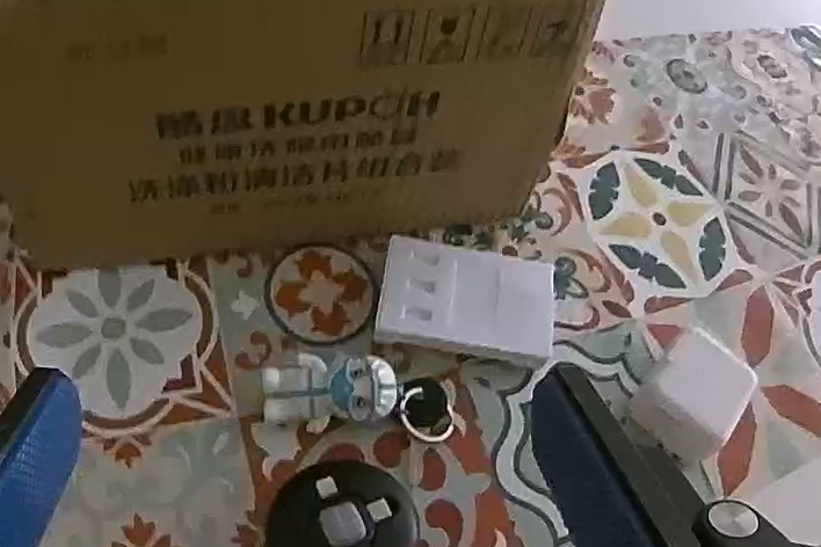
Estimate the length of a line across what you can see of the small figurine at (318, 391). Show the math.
Real size ~ 5.2 cm
Opposite edges: (264, 389), (399, 396)
Size in pixels = sqrt((399 - 264)**2 + (396 - 389)**2) = 135 px
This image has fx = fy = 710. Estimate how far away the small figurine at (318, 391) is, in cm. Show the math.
Distance = focal length * real size / size in pixels = 710 * 5.2 / 135 = 27.3 cm
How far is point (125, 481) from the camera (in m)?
0.255
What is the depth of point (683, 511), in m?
0.067
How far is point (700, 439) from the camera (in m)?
0.243
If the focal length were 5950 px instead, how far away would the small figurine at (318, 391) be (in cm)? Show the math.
Distance = focal length * real size / size in pixels = 5950 * 5.2 / 135 = 229.2 cm
